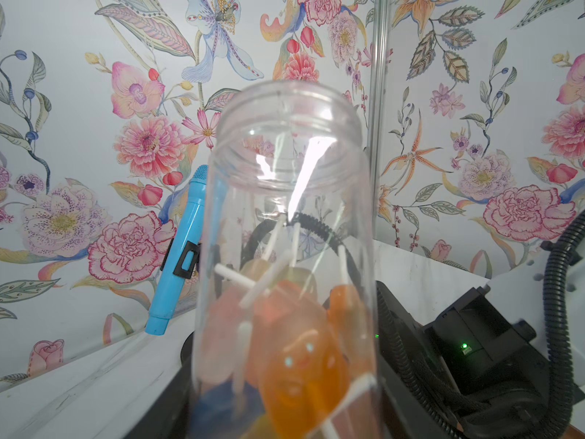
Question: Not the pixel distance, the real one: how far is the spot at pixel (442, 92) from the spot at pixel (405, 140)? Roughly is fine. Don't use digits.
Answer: fifteen centimetres

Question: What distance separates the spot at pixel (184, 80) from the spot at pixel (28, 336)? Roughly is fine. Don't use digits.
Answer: fifty-one centimetres

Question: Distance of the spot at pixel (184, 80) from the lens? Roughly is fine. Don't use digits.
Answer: forty-eight centimetres

